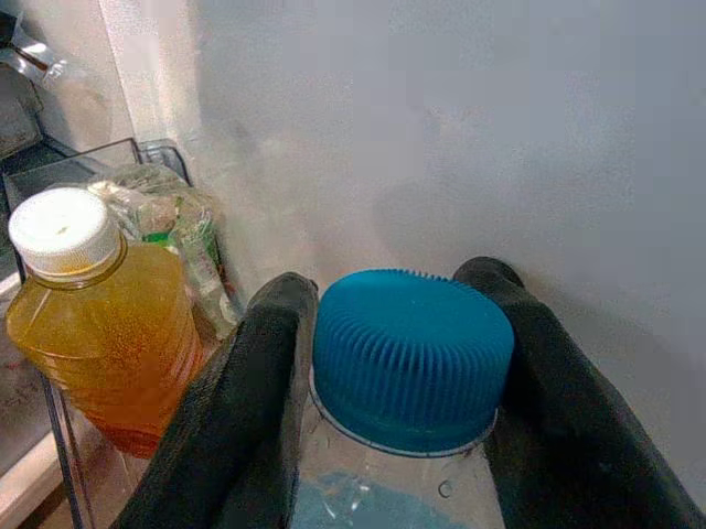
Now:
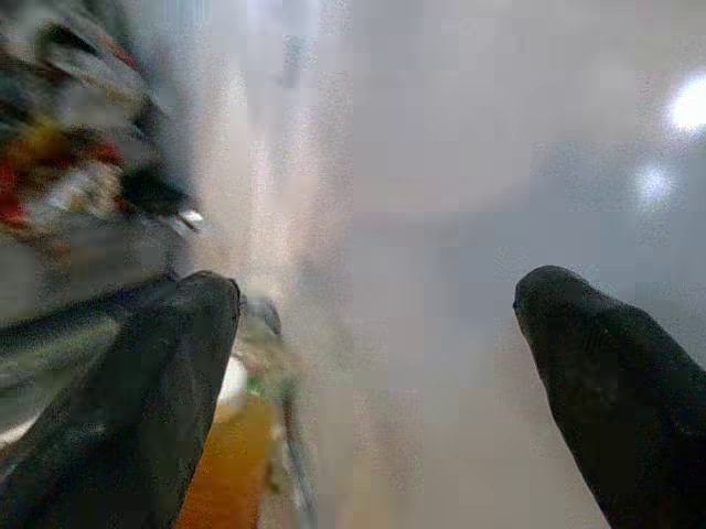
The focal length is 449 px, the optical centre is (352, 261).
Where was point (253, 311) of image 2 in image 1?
[150, 157]
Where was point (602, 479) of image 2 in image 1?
on the gripper
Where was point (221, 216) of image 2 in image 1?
[73, 42]
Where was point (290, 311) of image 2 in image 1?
[193, 146]
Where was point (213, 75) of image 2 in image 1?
out of view
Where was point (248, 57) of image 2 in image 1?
out of view
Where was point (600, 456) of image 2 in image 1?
on the gripper
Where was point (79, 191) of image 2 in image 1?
out of view
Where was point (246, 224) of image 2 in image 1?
[108, 44]
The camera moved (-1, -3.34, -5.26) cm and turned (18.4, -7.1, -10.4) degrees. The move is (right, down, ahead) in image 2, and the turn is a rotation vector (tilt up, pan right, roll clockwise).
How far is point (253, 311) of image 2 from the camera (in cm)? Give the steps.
In image 1: (150, 157)
Lens distortion: small
Without the rotation = (150, 157) rotated by (-18.4, 7.1, 10.4) degrees = (226, 277)
Disparity in y = 277 - 311 = -34 px
Pixels from centre = 277 - 261 = 16 px
Depth = (focal length * move down - pixels from centre * move ahead) / disparity = (449 * (-3.34) - 16 * (-5.26)) / (-34) = (-1499.66 - (-84.16)) / (-34) = -1415.5 / (-34) = 41.6 cm
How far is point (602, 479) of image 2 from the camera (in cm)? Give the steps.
In image 1: it moves with the camera, so can't triangulate
Estimated depth ~ 7.4 cm
